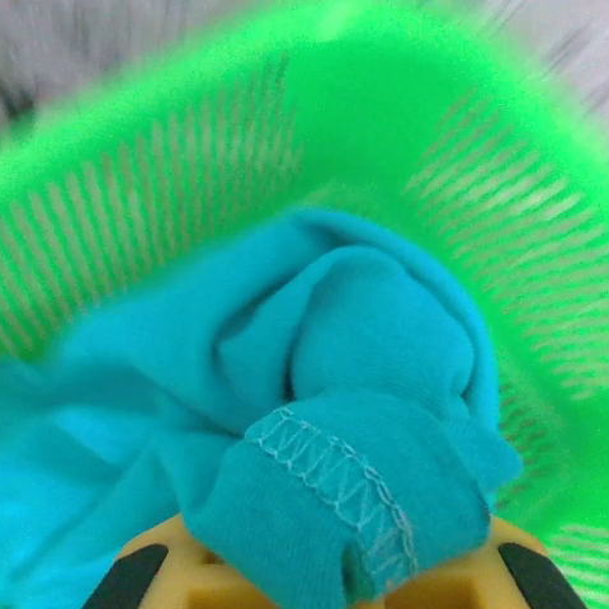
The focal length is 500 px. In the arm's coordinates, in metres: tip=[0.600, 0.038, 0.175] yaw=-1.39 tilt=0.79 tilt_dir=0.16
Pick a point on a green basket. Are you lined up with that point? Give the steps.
Green basket: at (519, 190)
Where the gripper would land, going straight down: (322, 486)
Gap right in the image ≈ 0.076 m
Gap up in the image ≈ 0.109 m
Image right, in the arm's axes = (cos(yaw), sin(yaw)) = (cos(-1.39), sin(-1.39)) = (0.180, -0.984)
Image up, in the arm's axes = (-sin(yaw), cos(yaw)) = (0.984, 0.180)
Move = gap right × image right + gap up × image up = 0.076 × (0.180, -0.984) + 0.109 × (0.984, 0.180) = (0.121, -0.055) m
Goal = tip + move = (0.600, 0.038) + (0.121, -0.055) = (0.721, -0.017) m
Length of the move = √(0.121² + (-0.055)²) = 0.133 m
Lined up (within 0.02 m)? 0.133 ≥ 0.02, so no
